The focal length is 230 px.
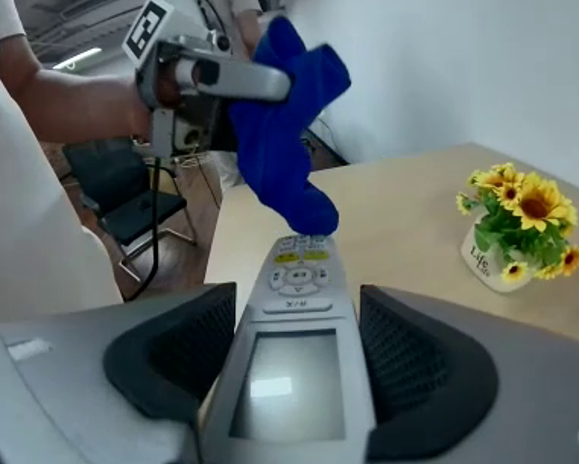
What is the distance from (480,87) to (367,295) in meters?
0.977

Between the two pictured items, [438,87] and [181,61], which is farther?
[438,87]

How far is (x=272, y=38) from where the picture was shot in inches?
5.20

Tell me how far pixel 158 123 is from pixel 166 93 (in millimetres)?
30

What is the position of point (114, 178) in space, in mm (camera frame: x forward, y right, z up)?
(1271, -1137, 288)

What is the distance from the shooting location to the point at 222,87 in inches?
5.81

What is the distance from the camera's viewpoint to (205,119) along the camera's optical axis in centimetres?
19.6

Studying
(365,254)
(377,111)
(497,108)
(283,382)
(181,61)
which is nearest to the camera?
(283,382)

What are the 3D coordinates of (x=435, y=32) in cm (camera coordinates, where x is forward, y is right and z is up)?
(62.7, 63.1, 81.8)

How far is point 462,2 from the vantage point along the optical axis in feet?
1.412

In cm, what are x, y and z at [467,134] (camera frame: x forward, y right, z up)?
(72.3, 73.2, 36.3)

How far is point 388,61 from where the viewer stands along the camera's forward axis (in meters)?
1.013

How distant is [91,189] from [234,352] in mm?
1605

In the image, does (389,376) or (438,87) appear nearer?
(389,376)

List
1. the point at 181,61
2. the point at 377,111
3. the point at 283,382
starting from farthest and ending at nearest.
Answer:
1. the point at 377,111
2. the point at 181,61
3. the point at 283,382

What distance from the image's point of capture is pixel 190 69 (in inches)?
5.90

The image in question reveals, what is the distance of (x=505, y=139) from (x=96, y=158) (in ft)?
6.993

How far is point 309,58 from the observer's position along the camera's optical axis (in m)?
0.126

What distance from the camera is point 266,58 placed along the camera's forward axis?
13.8 cm

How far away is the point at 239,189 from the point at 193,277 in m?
1.082

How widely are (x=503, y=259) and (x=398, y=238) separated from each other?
7.43 inches

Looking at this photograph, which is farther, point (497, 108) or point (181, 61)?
point (497, 108)

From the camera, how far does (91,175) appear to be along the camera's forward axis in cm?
115.1
